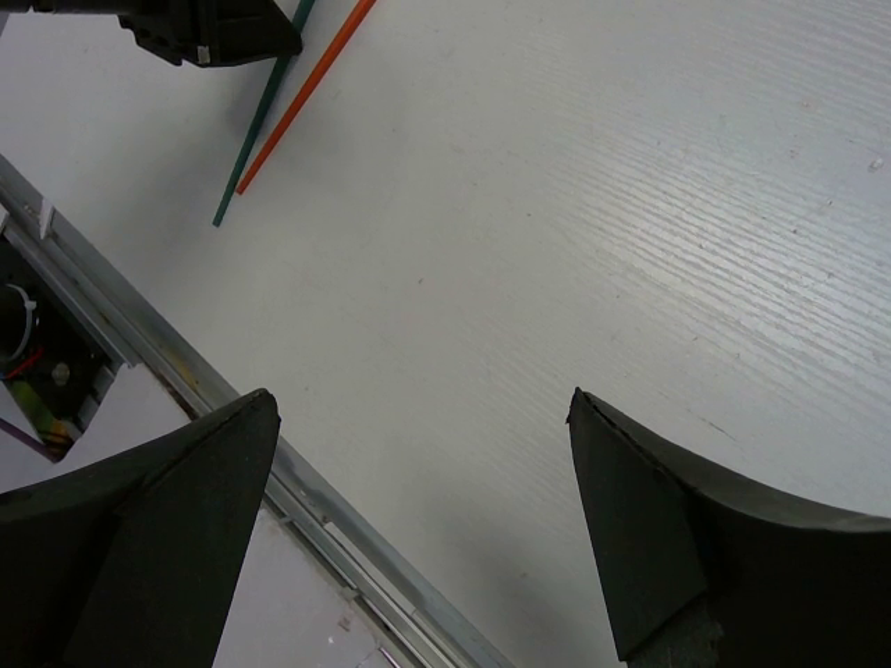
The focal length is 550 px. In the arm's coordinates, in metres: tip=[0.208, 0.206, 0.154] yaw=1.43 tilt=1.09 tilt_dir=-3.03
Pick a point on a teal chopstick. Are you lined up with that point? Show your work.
Teal chopstick: at (255, 132)
Spot straight below the gripper: (555, 411)
Offset right in the picture: about -0.210 m
Offset up in the picture: about 0.197 m
Picture right, in the arm's axes = (cos(yaw), sin(yaw)) = (cos(1.43), sin(1.43)) = (0.140, 0.990)
Picture up, in the arm's axes = (-sin(yaw), cos(yaw)) = (-0.990, 0.140)
Move = offset right * picture right + offset up * picture up = -0.210 * (0.140, 0.990) + 0.197 * (-0.990, 0.140) = (-0.224, -0.180) m
Goal = tip + move = (0.208, 0.206) + (-0.224, -0.180) = (-0.016, 0.026) m
Length of the move = sqrt((-0.224)^2 + (-0.180)^2) = 0.287 m
Lined up (within 0.02 m)? 0.287 >= 0.02, so no
